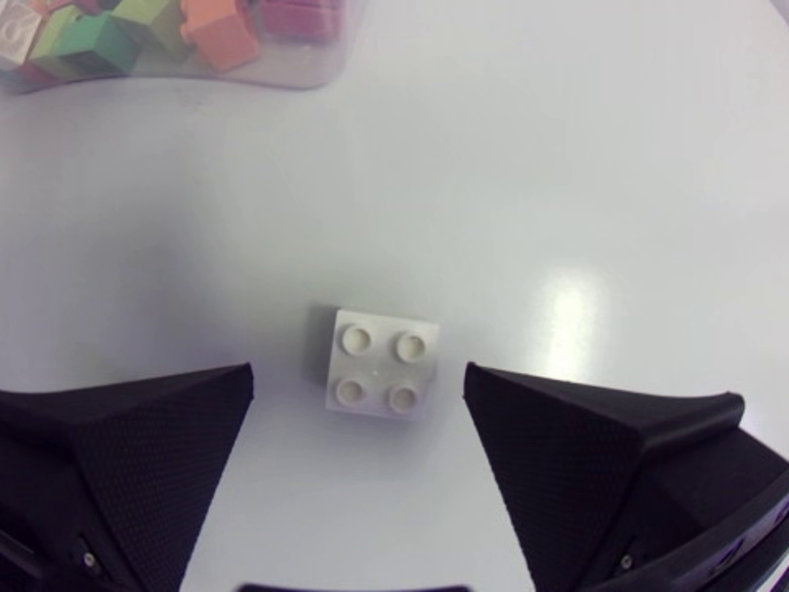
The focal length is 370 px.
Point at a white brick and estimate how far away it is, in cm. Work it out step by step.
Pixel: (378, 365)
Edge pixels: (329, 358), (434, 374)
Size in pixels = √((434 − 329)² + (374 − 358)²) = 106 px
Real size ≈ 3.3 cm
Distance from the camera = focal length × real size / size in pixels = 370 × 3.3 / 106 = 11.5 cm
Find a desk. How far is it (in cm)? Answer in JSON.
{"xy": [641, 196], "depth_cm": 12.8}
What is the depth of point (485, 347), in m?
0.129
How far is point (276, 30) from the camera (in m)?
0.100
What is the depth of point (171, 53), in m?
0.112
